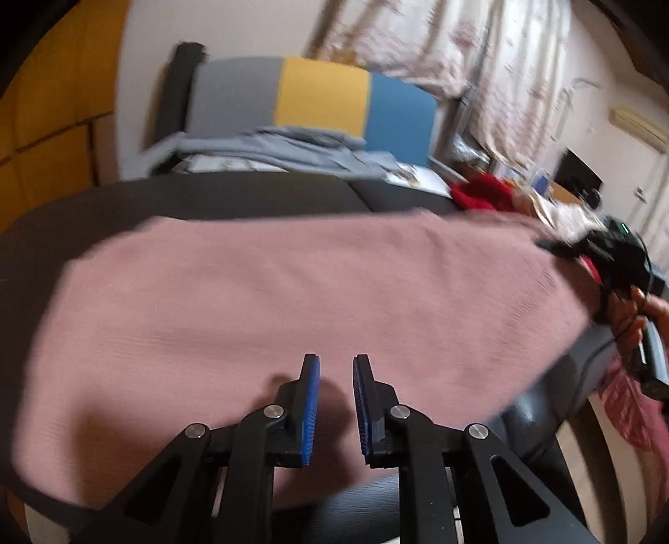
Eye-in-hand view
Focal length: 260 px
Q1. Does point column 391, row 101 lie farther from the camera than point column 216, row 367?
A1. Yes

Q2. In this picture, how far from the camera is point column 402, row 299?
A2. 7.4 inches

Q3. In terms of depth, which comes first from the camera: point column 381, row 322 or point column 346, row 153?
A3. Point column 381, row 322

